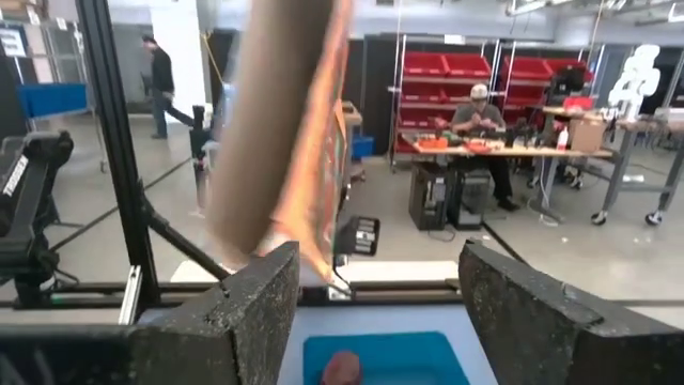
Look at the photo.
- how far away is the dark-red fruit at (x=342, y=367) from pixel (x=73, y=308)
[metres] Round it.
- Approximately 0.6 meters.
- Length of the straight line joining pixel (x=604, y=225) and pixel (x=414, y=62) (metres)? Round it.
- ~2.8 meters
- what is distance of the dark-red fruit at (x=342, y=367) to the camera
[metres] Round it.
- I'd say 0.5 meters.
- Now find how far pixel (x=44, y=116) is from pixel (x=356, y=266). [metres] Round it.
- Around 3.9 meters, point to point.
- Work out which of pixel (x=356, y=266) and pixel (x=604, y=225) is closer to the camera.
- Pixel (x=356, y=266).
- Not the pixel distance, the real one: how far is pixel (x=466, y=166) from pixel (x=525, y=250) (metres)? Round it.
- Looks like 0.9 meters.
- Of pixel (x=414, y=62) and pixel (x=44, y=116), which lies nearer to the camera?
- Pixel (x=44, y=116) is closer.
